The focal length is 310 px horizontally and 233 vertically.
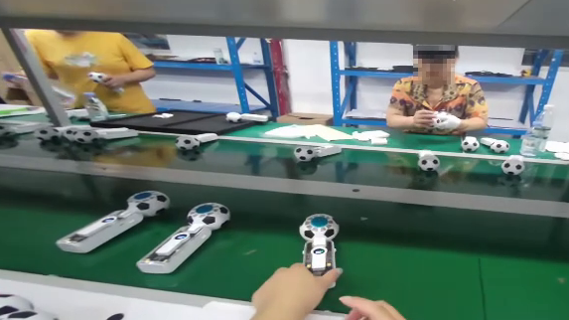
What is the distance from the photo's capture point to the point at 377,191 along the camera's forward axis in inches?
30.20

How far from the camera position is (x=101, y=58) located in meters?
2.06

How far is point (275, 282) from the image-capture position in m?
0.39

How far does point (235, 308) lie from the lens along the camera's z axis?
1.432 feet

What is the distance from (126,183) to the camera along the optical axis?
2.11m

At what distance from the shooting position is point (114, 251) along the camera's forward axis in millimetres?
640

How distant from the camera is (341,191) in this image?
0.78m

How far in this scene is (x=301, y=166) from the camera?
1054 mm

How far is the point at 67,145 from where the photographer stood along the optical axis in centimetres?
152.2
